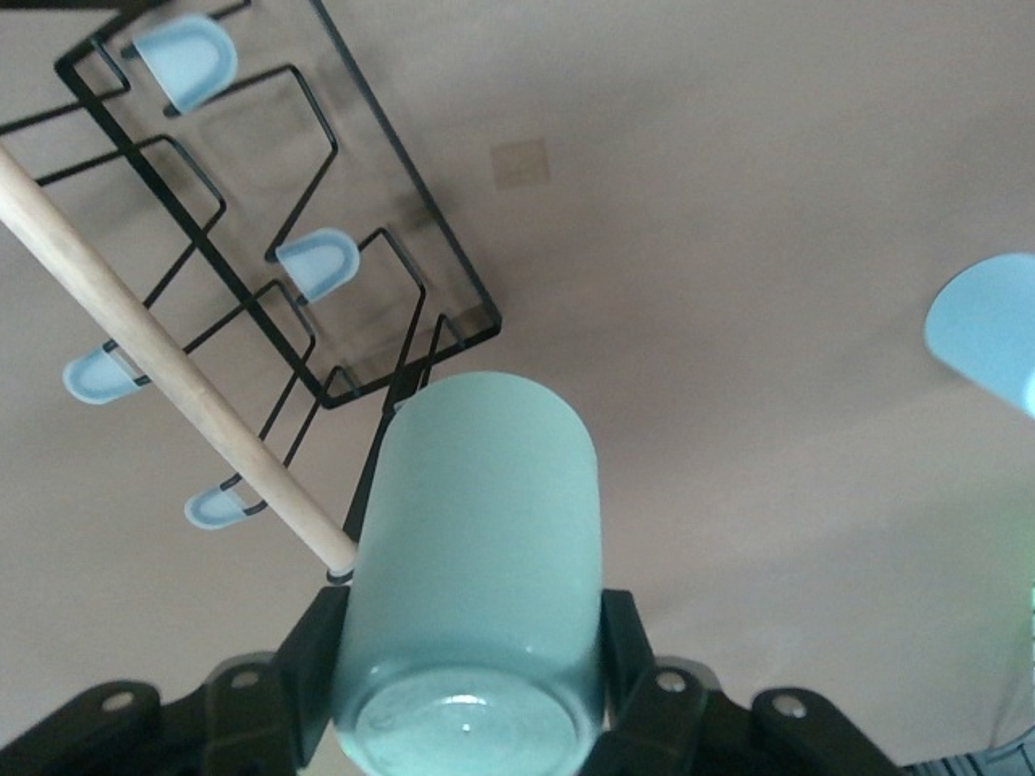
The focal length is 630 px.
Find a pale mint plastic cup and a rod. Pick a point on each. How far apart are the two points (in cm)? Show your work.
Pale mint plastic cup: pixel (469, 671), depth ≈ 11.8 cm
Rod: pixel (29, 214), depth ≈ 17.1 cm
Gap across the image ≈ 16.2 cm
Depth gap = 17.1 − 11.8 = 5.3 cm
Total distance = √(gap across the image² + depth gap²) = √(16.2² + 5.3²) = 17.0 cm
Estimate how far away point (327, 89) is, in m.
0.315
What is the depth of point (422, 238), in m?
0.356
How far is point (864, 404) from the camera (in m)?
0.418
